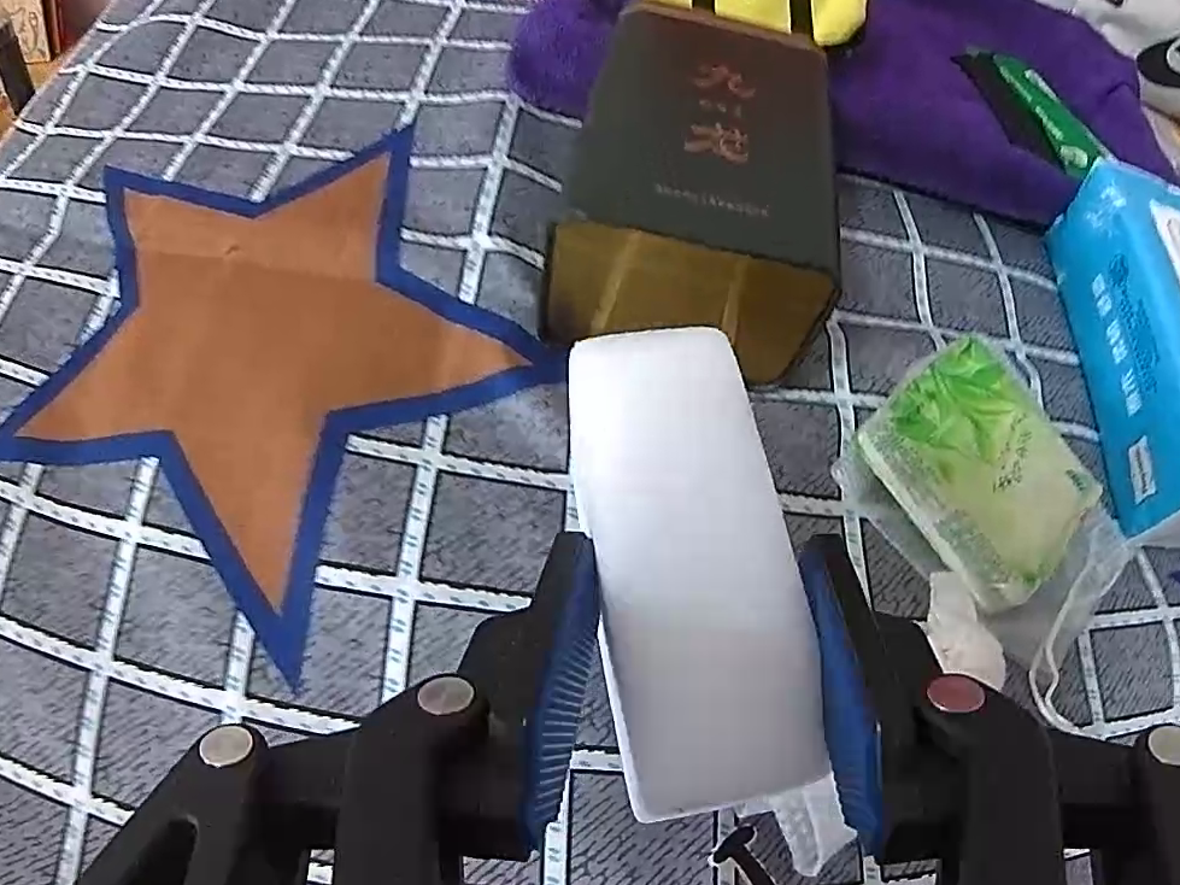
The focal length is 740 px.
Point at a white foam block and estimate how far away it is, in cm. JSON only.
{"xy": [673, 470], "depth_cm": 11.5}
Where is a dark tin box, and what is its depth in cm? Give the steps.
Pixel: (697, 181)
Opposite edges: (572, 165), (838, 224)
Apparent size = √((838 - 572)² + (224 - 165)²) = 272 px
True size ≈ 7.4 cm
Distance from the camera = focal length × true size / apparent size = 740 × 7.4 / 272 = 20.1 cm
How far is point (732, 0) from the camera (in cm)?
31.5
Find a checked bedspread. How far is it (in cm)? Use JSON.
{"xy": [420, 494], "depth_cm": 19.1}
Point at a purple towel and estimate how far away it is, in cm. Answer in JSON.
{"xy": [950, 97], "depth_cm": 36.7}
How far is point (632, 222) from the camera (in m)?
0.18
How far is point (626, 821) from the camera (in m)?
0.16
